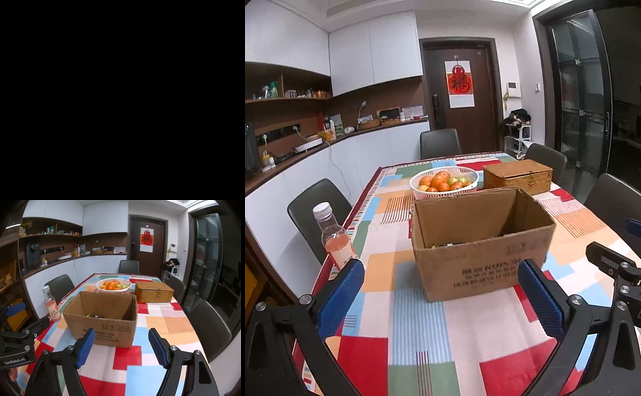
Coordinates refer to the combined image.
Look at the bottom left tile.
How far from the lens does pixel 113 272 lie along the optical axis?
198.4 centimetres

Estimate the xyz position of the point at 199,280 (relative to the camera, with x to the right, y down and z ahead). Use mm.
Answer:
(1394, -417, 1202)

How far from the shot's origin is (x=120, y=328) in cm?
24.9

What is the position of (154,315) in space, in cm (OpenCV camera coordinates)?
(18.1, 6.1, 48.9)

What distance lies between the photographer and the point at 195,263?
124.1cm

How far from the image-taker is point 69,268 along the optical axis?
4.179ft

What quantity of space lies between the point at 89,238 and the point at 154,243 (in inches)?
65.29

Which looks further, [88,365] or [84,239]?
[84,239]

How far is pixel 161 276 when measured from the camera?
223.9 cm

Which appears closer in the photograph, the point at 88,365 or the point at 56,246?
the point at 88,365

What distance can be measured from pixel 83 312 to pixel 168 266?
7.240 feet

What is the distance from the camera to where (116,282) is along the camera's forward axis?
0.738 m

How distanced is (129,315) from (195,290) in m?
1.692

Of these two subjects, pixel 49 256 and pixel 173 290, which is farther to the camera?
pixel 49 256

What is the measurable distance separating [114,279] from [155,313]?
0.462 m

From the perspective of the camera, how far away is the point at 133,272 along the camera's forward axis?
1659 mm

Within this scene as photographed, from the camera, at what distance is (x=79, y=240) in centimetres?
182.8
